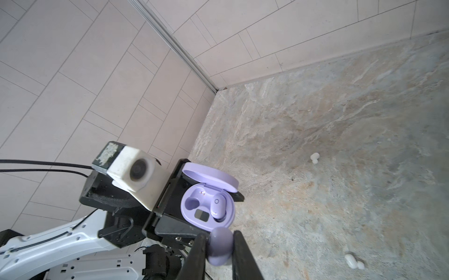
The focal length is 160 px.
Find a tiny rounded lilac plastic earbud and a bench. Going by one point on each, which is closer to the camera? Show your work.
Tiny rounded lilac plastic earbud: pixel (220, 252), depth: about 7.9 cm
Bench: pixel (340, 109), depth: about 42.4 cm
Depths: 7.9 < 42.4
Answer: tiny rounded lilac plastic earbud
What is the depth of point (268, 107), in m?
0.60
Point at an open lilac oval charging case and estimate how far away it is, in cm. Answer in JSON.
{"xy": [206, 203], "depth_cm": 16.5}
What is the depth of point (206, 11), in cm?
57.3
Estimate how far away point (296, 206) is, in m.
0.39
